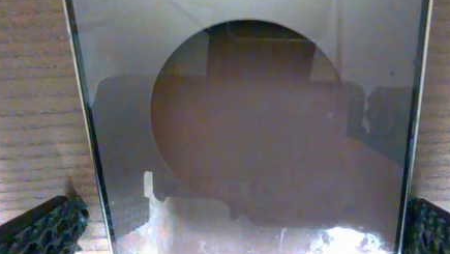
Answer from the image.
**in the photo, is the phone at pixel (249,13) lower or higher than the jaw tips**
In the photo, the phone at pixel (249,13) appears higher than the jaw tips.

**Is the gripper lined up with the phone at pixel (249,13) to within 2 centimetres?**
nope

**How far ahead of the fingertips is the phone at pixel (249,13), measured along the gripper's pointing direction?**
About 0.4 inches, forward only.

